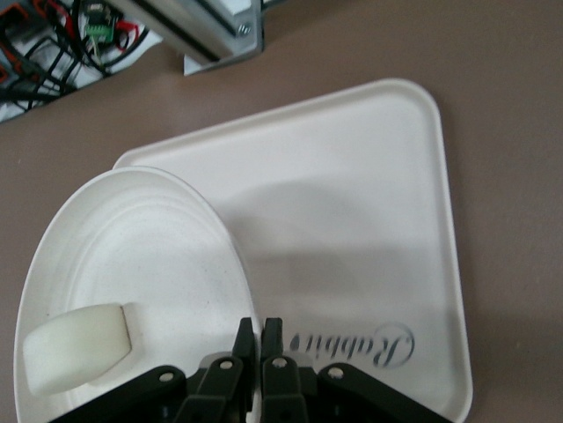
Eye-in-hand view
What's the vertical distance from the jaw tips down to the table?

I'd estimate 9 cm.

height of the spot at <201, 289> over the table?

Its height is 8 cm.

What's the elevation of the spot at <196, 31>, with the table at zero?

It's 4 cm up.

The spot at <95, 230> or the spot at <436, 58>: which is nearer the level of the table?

The spot at <436, 58> is lower.

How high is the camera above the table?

It's 23 cm up.

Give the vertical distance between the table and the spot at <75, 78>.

It's 0 cm up.

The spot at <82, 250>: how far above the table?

It's 9 cm up.

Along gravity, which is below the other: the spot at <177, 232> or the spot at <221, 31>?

The spot at <221, 31> is lower.

